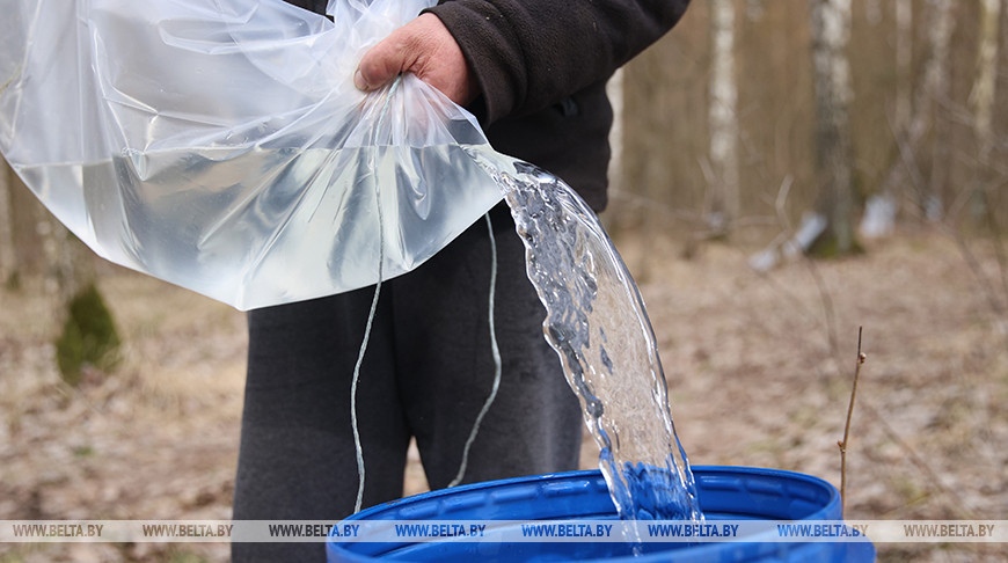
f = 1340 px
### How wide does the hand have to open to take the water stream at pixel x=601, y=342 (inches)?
3.0 in, roughly.

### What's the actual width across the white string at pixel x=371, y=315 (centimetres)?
It's about 0.3 cm across.

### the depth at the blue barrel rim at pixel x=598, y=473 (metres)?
I'd estimate 1.042 m.

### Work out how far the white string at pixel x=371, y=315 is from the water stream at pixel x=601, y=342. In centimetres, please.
They're about 19.2 cm apart.

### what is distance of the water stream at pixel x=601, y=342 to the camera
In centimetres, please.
Its depth is about 111.3 cm.

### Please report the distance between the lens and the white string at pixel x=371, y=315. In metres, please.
It's roughly 1.103 m from the lens.

